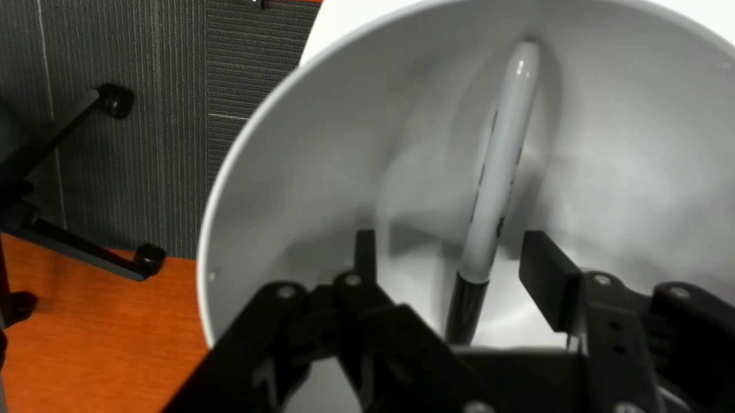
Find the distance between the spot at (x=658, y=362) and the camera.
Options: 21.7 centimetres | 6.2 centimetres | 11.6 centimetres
11.6 centimetres
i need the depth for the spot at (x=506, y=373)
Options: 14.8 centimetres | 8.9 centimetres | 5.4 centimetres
8.9 centimetres
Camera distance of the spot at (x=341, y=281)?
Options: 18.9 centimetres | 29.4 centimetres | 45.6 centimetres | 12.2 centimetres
12.2 centimetres
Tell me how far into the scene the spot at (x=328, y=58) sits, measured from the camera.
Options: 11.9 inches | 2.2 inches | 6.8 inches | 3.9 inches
3.9 inches
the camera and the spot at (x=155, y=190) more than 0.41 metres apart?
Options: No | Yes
Yes
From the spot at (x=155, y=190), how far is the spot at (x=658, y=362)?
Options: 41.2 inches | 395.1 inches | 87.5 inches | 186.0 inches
41.2 inches
